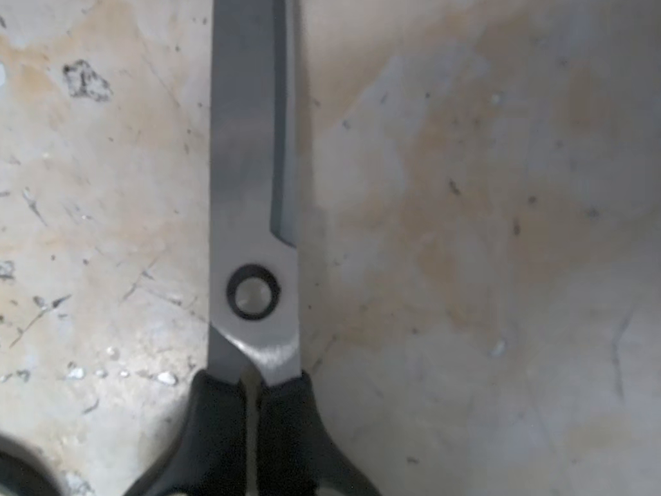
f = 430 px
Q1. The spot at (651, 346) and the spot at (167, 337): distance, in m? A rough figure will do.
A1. 0.09 meters

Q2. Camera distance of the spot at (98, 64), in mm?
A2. 77 millimeters

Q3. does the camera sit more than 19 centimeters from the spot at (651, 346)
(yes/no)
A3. No

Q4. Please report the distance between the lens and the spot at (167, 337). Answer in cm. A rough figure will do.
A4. 9 centimeters

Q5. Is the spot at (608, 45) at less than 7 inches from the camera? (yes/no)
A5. Yes

